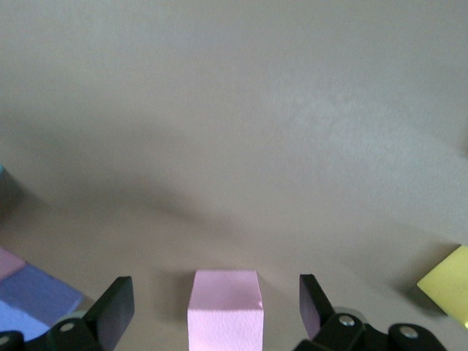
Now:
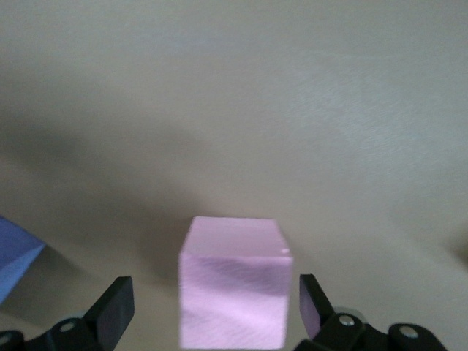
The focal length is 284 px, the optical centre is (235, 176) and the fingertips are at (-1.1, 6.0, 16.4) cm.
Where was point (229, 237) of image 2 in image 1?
[222, 292]
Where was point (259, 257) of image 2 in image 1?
[243, 311]
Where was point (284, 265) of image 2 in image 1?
[260, 317]
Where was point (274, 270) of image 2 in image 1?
[254, 321]
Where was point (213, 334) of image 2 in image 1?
out of view
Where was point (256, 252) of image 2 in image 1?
[241, 307]
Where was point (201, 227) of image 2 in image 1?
[202, 281]
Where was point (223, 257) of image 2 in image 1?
[218, 312]
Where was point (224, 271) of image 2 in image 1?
[219, 325]
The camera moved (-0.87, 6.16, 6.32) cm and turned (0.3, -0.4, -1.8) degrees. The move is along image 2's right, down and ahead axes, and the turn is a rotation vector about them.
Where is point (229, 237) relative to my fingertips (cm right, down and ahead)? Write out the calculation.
Same point in image 1: (222, 292)
Lens distortion: small
Without the rotation = (222, 292) rotated by (-0.3, 0.4, 1.8) degrees = (220, 293)
Parallax in y = 293 - 237 = 56 px
Pixels from centre = 293 - 176 = 117 px
Depth = (focal length * move down - pixels from centre * move ahead) / parallax = (284 * 6.16 - 117 * 6.32) / 56 = (1749.44 - 739.44) / 56 = 1010 / 56 = 18.0 cm
Right of the camera = (x - centre x) * depth / focal length = (229 - 235) * 18.0 / 284 = -0.4 cm
Down from the camera = (y - centre y) * depth / focal length = (237 - 176) * 18.0 / 284 = 3.9 cm
From the fingertips = (right, down, depth) - fingertips = (-0.4, 3.9, 18.0) - (-1.1, 6.0, 16.4) = (0.7, -2.1, 1.6) cm
Is that point where the fingertips would close? no
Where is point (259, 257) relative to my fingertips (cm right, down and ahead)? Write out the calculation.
Same point in image 1: (243, 311)
Lens distortion: small
Without the rotation = (243, 311) rotated by (-0.3, 0.4, 1.8) degrees = (241, 313)
Parallax in y = 313 - 257 = 56 px
Pixels from centre = 313 - 176 = 137 px
Depth = (focal length * move down - pixels from centre * move ahead) / parallax = (284 * 6.16 - 137 * 6.32) / 56 = (1749.44 - 865.84) / 56 = 883.6 / 56 = 15.8 cm
Right of the camera = (x - centre x) * depth / focal length = (259 - 235) * 15.8 / 284 = 1.3 cm
Down from the camera = (y - centre y) * depth / focal length = (257 - 176) * 15.8 / 284 = 4.5 cm
From the fingertips = (right, down, depth) - fingertips = (1.3, 4.5, 15.8) - (-1.1, 6.0, 16.4) = (2.4, -1.5, -0.6) cm
Is that point where the fingertips would close? maybe
